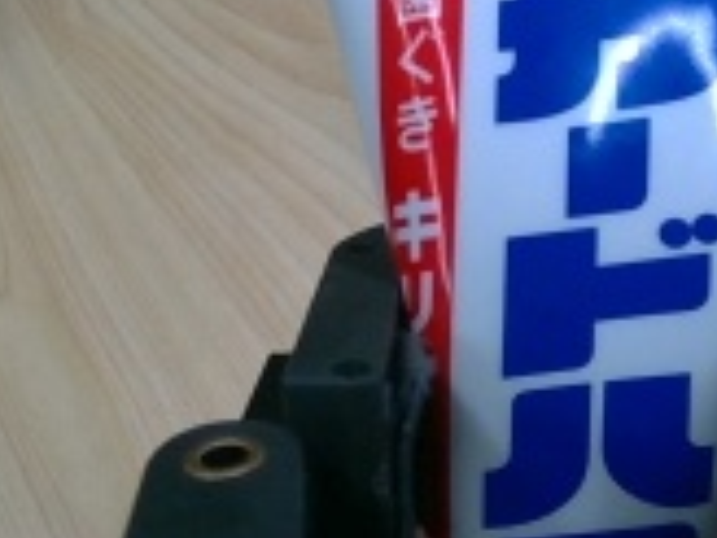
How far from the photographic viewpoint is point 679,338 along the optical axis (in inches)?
3.08

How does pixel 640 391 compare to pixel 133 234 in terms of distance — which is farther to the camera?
pixel 133 234

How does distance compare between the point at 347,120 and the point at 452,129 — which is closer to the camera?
the point at 452,129

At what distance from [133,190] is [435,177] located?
0.24 metres

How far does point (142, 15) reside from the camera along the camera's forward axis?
0.35 meters

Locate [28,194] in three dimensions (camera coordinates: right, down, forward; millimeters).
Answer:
(-99, -23, 302)

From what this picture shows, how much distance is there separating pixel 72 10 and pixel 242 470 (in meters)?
0.32

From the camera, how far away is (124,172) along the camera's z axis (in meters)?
0.31

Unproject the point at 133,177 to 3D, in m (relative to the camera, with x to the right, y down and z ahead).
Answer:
(-0.068, -0.029, 0.304)

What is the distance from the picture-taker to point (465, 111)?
0.07 m

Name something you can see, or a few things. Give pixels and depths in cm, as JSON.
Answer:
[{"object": "toothpaste tube", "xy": [588, 142], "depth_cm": 7.4}]

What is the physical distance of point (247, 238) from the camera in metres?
0.29

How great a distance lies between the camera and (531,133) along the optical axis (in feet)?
0.24

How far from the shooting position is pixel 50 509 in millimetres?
239

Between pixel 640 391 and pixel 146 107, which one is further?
pixel 146 107

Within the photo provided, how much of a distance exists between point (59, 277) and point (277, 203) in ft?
0.21

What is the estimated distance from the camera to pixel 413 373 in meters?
0.08
